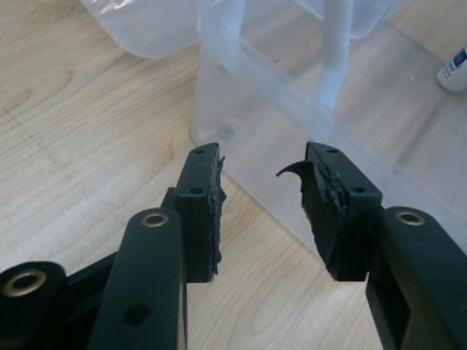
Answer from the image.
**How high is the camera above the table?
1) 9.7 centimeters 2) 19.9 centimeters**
2)

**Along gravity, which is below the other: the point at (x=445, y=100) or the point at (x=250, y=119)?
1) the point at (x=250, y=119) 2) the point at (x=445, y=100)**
2)

